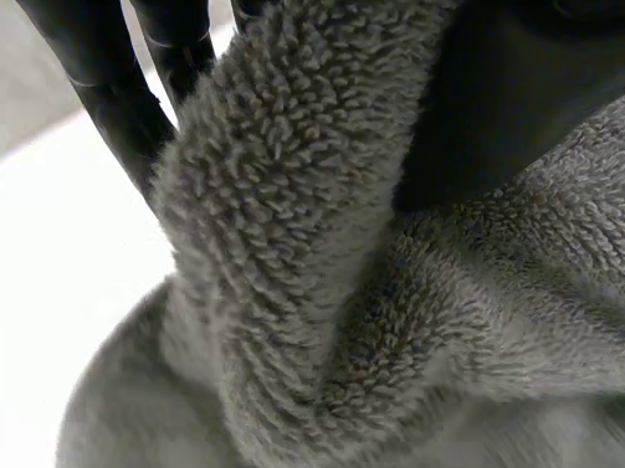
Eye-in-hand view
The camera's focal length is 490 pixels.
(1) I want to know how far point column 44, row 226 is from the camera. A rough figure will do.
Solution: The camera is 0.50 metres from point column 44, row 226.
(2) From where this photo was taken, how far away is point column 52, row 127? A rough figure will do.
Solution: The camera is 0.65 metres from point column 52, row 127.
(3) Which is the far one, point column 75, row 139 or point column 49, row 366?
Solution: Point column 75, row 139.
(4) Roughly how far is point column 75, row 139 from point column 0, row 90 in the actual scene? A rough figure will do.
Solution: Roughly 0.11 metres.
